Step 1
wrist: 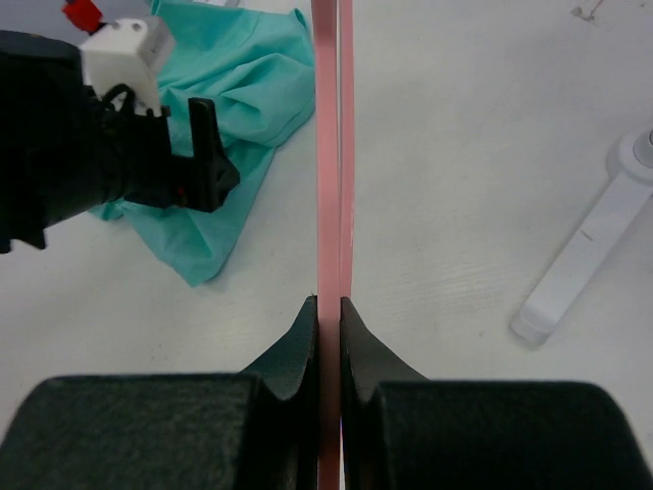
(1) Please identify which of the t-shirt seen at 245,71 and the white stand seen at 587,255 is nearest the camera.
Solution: The white stand.
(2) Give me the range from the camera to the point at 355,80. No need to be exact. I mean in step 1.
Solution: About 47 cm.
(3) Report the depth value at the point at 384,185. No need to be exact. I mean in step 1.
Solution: About 42 cm.
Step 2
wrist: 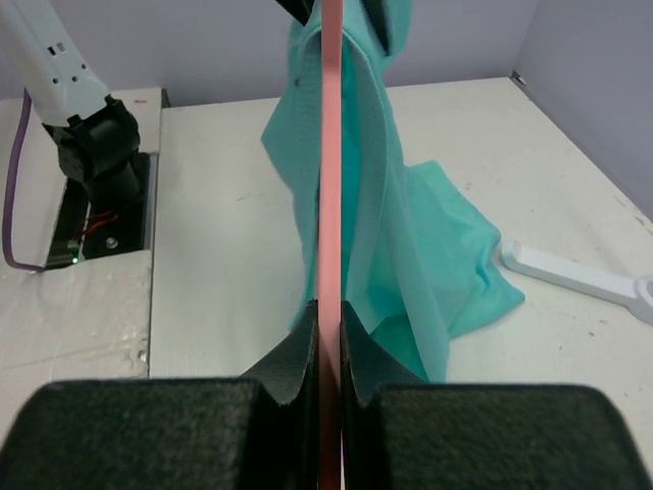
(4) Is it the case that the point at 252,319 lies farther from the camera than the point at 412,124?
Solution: No.
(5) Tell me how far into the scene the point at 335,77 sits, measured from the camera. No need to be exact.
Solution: About 14 cm.
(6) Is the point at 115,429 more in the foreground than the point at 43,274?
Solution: Yes.
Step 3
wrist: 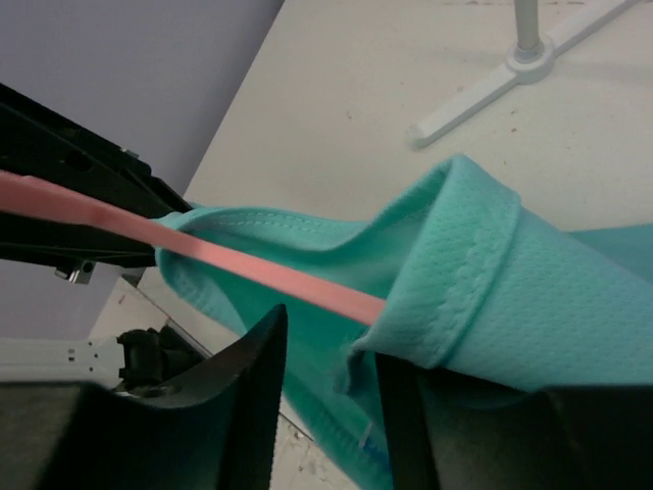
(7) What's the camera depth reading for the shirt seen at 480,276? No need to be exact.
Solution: About 9 cm.
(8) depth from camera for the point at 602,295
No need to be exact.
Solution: About 9 cm.
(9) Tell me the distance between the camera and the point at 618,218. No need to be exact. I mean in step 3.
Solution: About 44 cm.
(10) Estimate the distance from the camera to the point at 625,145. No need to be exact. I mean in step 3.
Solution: About 46 cm.
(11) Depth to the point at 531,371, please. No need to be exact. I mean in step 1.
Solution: About 33 cm.
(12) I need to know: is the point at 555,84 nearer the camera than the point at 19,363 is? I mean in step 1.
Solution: Yes.
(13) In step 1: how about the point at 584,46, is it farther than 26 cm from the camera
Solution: Yes.
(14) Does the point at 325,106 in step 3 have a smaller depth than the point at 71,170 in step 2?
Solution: No.
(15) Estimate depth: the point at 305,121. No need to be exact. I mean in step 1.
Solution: About 48 cm.
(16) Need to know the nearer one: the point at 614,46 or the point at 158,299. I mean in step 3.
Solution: The point at 614,46.
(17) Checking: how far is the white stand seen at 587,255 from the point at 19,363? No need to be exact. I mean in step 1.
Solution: About 67 cm.
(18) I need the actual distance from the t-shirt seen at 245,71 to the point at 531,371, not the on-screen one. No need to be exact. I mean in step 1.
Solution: About 43 cm.
